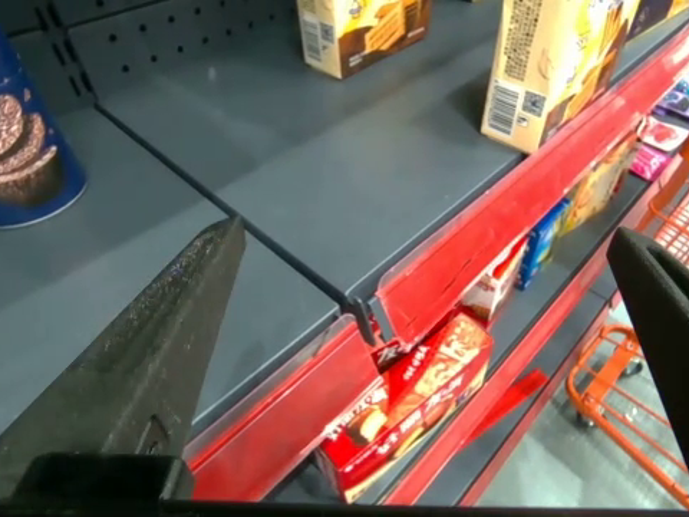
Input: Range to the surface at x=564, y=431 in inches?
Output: 40.8 inches
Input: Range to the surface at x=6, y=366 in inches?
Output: 8.8 inches
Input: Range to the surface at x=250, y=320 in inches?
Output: 9.0 inches
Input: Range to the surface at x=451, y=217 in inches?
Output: 11.2 inches
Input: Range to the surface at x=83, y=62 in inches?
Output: 15.6 inches
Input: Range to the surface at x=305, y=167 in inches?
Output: 11.9 inches
